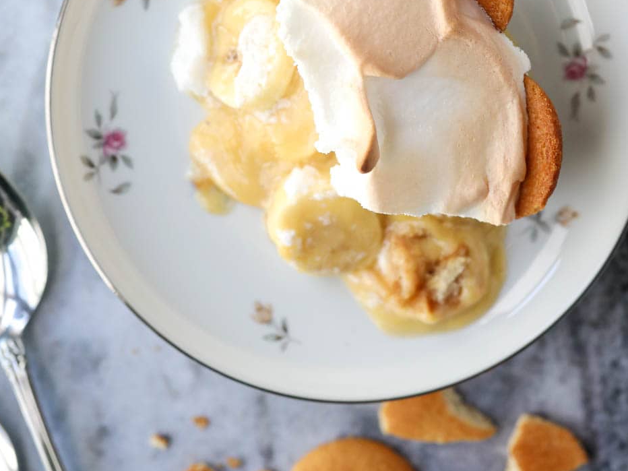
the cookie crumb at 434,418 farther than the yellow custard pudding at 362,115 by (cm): 7.1
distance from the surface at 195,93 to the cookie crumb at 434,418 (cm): 11.5
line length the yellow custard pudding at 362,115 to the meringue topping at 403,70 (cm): 1.5
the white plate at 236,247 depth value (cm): 42.3
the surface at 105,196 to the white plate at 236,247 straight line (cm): 3.8
